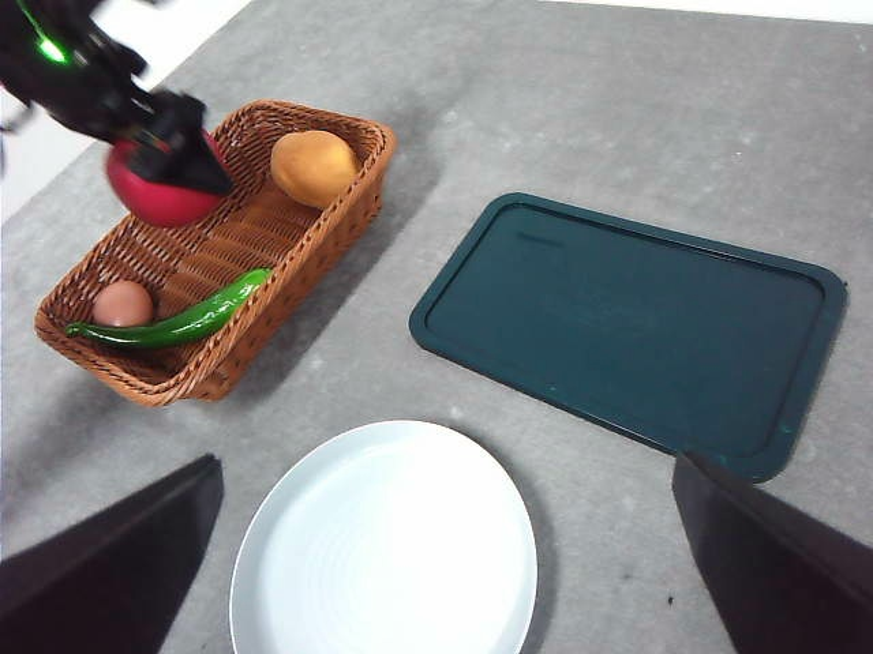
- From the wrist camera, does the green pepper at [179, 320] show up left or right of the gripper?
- I'm going with left.
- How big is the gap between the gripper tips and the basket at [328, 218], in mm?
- It measures 374 mm.
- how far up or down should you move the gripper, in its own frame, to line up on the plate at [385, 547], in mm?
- It's 191 mm down.
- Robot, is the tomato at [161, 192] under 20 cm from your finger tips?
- No
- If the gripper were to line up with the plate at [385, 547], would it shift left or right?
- Left for the plate at [385, 547].
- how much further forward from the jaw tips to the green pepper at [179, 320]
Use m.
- Approximately 0.347 m.
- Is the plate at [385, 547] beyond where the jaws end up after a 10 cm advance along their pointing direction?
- Yes
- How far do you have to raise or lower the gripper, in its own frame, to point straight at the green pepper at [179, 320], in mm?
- It's 99 mm down in the gripper's frame.
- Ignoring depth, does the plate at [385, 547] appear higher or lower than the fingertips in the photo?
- In the photo, the plate at [385, 547] appears lower than the fingertips.
